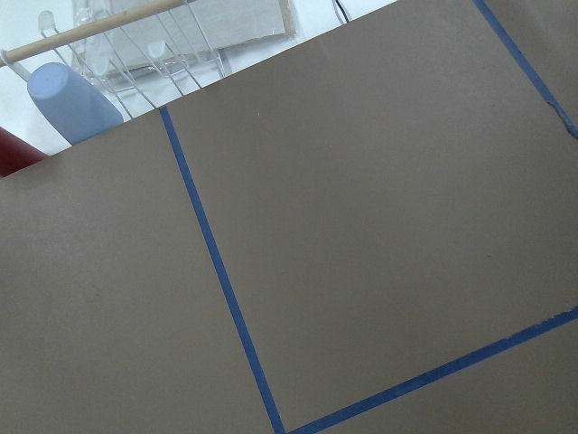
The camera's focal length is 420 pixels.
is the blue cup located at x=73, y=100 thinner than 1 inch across no
